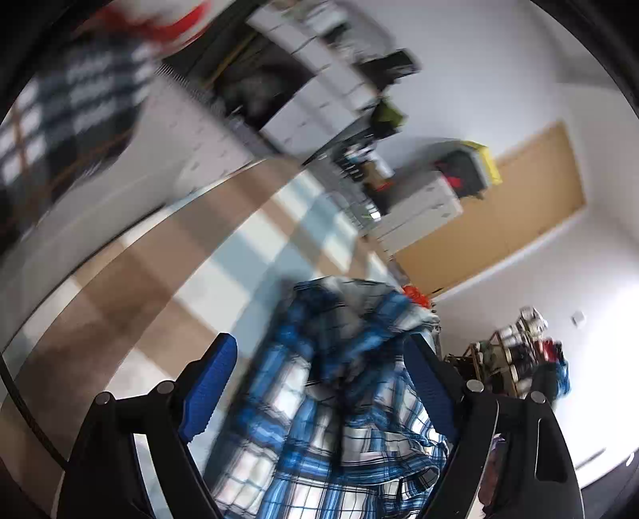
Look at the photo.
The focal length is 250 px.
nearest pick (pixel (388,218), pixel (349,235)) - Pixel (349,235)
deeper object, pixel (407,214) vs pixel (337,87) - Pixel (407,214)
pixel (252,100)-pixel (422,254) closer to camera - Pixel (252,100)
